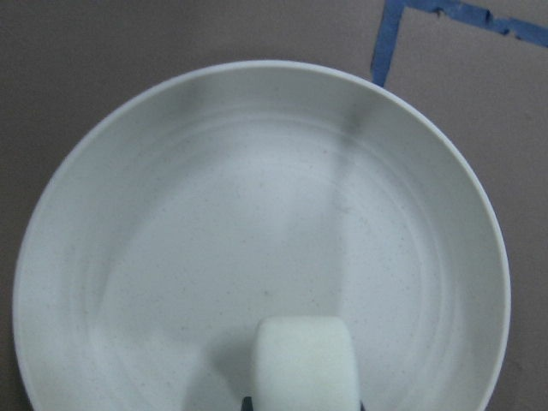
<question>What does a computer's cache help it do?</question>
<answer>Reach frequently used data faster.</answer>
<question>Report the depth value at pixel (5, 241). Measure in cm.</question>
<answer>18.3</answer>
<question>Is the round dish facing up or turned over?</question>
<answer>It is upright, with its open side facing the camera.</answer>
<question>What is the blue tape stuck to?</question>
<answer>The blue tape is on the dark grey-brown surface next to the round white dish.</answer>
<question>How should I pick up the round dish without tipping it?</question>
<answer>Hold it by the rim and keep it level.</answer>
